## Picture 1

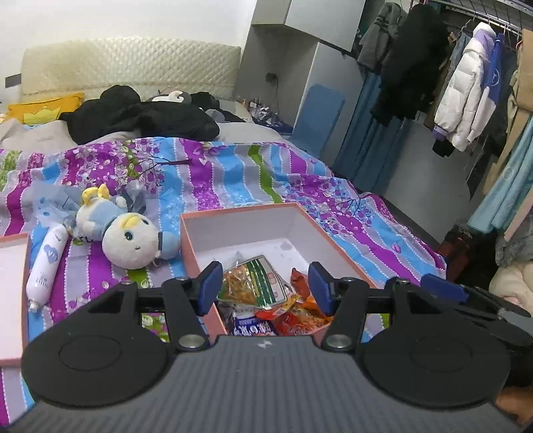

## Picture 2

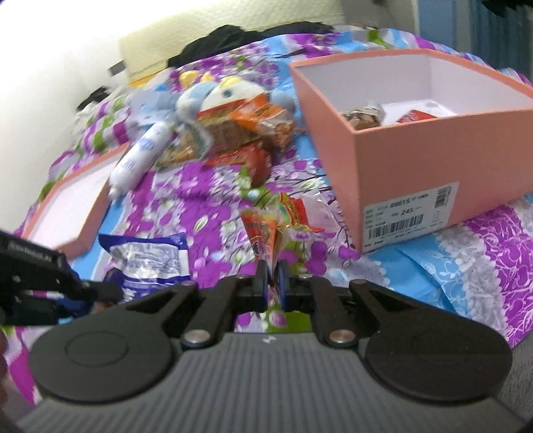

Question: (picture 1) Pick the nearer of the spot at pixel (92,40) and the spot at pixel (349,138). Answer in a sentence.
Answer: When the spot at pixel (92,40) and the spot at pixel (349,138) are compared by distance to the camera, the closer is the spot at pixel (92,40).

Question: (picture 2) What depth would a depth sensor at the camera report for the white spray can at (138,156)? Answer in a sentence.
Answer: The white spray can at (138,156) is at a depth of 43.4 centimetres.

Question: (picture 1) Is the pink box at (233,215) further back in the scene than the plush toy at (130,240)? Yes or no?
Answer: Yes

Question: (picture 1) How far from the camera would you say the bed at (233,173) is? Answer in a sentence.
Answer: The bed at (233,173) appears at a camera distance of 86.6 centimetres.

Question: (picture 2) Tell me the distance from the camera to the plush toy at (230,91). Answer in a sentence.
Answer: Along the camera's viewing axis, the plush toy at (230,91) is 40.4 centimetres out.

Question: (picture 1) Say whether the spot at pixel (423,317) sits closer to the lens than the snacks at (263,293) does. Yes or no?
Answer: Yes

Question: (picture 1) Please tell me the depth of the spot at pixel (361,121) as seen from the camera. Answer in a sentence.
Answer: The depth of the spot at pixel (361,121) is 235.4 centimetres.

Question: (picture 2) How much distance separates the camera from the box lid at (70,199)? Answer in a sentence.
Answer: Looking through the camera, the box lid at (70,199) is about 49.2 centimetres away.

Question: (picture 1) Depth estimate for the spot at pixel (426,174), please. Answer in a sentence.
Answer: Along the camera's viewing axis, the spot at pixel (426,174) is 198.1 centimetres out.

